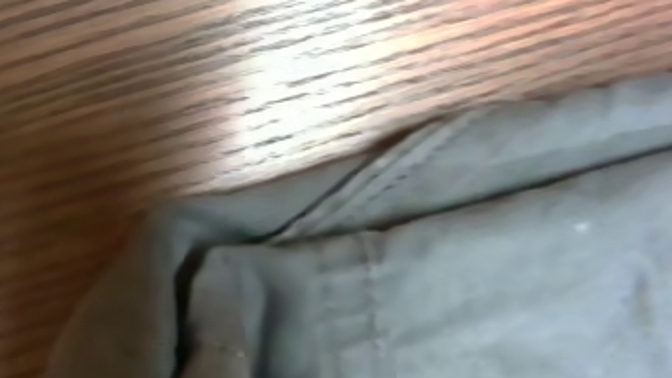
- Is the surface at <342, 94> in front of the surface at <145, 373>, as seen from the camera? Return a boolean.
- False
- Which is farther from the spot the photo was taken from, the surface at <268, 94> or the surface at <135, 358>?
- The surface at <268, 94>.
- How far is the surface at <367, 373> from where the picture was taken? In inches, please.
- Approx. 6 inches.
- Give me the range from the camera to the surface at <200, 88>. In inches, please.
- Approx. 5 inches.
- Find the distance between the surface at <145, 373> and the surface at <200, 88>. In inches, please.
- Approx. 2 inches.
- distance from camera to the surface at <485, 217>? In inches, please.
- Approx. 6 inches.
